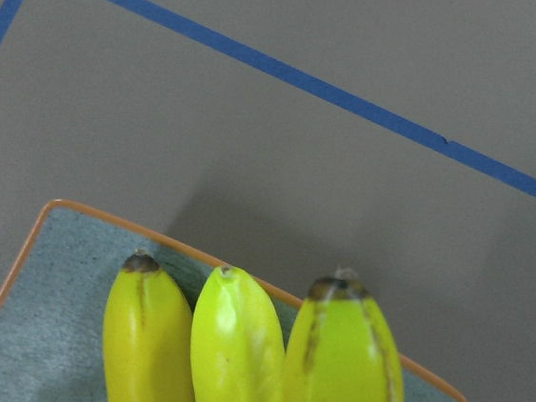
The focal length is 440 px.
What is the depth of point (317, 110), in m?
0.265
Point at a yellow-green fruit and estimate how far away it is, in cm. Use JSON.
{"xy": [344, 371], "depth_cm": 11.4}
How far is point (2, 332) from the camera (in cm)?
20.0
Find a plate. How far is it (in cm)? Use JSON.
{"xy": [55, 287], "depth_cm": 20.3}
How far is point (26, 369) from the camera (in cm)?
20.6
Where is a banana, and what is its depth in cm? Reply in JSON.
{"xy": [148, 315], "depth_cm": 17.9}
